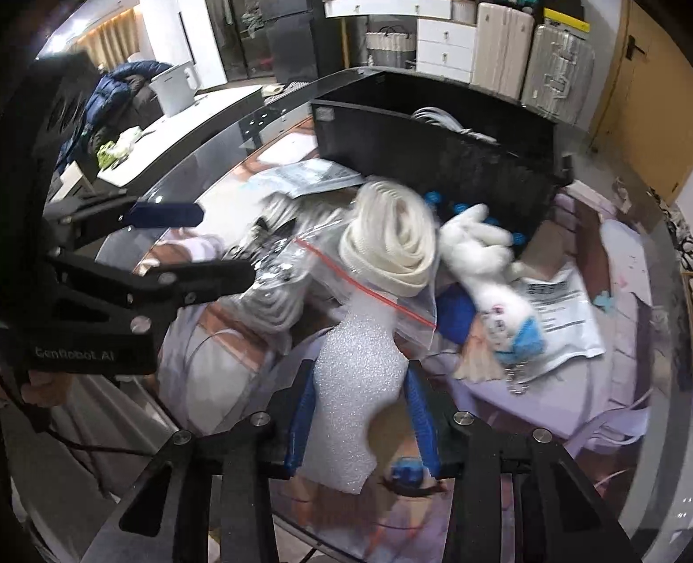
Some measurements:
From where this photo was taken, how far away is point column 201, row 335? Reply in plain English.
The camera is separated from point column 201, row 335 by 15 centimetres.
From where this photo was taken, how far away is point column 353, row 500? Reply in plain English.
The camera is separated from point column 353, row 500 by 10 centimetres.
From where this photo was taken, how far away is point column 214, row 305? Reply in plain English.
The camera is separated from point column 214, row 305 by 16 centimetres.
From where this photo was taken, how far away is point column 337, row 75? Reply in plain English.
The camera is separated from point column 337, row 75 by 46 centimetres.
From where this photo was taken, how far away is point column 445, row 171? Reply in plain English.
The camera is separated from point column 445, row 171 by 15 centimetres.
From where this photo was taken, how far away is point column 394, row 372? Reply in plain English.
The camera is separated from point column 394, row 372 by 11 centimetres.
